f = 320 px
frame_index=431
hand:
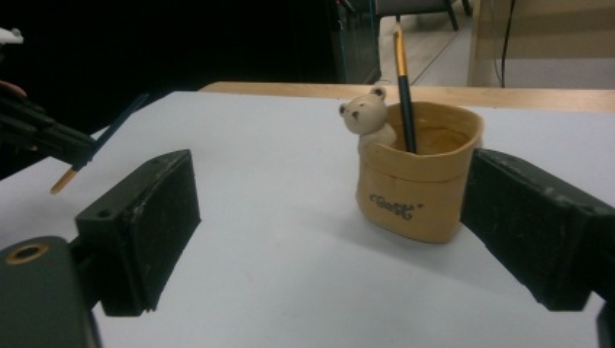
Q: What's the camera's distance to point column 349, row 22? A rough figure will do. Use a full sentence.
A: From the viewpoint of this photo, point column 349, row 22 is 165 cm away.
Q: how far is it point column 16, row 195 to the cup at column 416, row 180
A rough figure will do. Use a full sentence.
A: A string stretched from point column 16, row 195 to the cup at column 416, row 180 would measure 52 cm.
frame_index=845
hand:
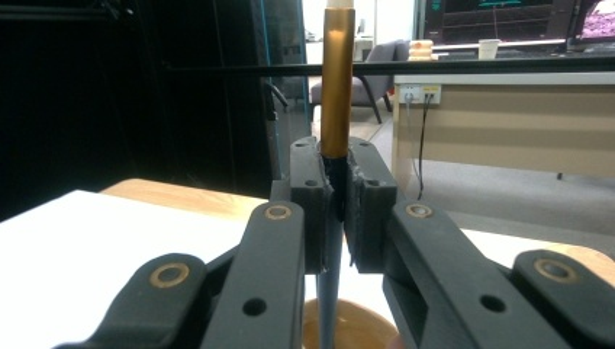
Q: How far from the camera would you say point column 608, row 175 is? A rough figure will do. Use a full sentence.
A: The depth of point column 608, row 175 is 119 cm.
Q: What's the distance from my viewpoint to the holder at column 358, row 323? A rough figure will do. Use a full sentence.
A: The picture puts the holder at column 358, row 323 at a depth of 20 cm.
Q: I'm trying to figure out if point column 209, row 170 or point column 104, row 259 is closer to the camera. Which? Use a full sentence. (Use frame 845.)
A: Measured from the camera, the closer of point column 209, row 170 and point column 104, row 259 is point column 104, row 259.
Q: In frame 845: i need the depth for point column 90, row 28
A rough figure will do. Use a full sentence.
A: Point column 90, row 28 has a depth from the camera of 124 cm.
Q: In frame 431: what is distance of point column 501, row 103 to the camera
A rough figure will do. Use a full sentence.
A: Point column 501, row 103 sits 39 cm from the camera.
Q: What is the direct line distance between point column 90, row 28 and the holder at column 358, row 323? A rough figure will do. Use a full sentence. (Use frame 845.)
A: The vector from point column 90, row 28 to the holder at column 358, row 323 has a length of 153 cm.
